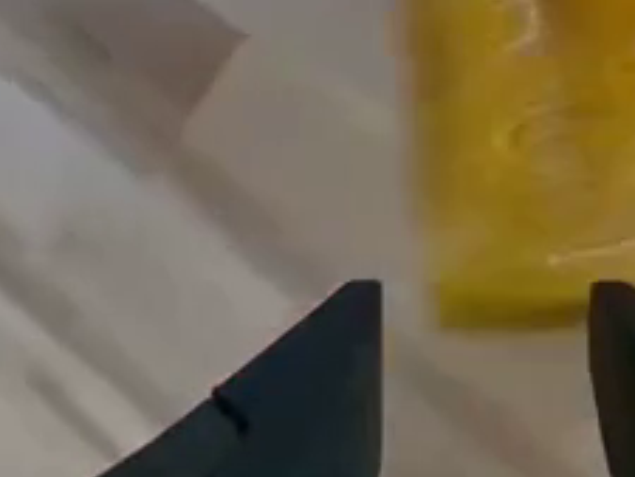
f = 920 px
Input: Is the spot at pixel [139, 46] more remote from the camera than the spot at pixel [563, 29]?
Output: yes
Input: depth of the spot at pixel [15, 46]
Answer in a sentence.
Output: It's roughly 24.5 centimeters from the lens.
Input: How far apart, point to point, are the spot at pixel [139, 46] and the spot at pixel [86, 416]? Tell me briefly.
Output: Close to 9.2 centimeters.
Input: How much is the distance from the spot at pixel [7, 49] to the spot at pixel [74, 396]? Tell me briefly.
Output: Looks like 9.1 centimeters.
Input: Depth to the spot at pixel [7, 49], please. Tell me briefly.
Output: About 24.6 centimeters from the camera.
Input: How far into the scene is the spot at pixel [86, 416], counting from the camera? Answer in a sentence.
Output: It's roughly 23.3 centimeters from the lens.
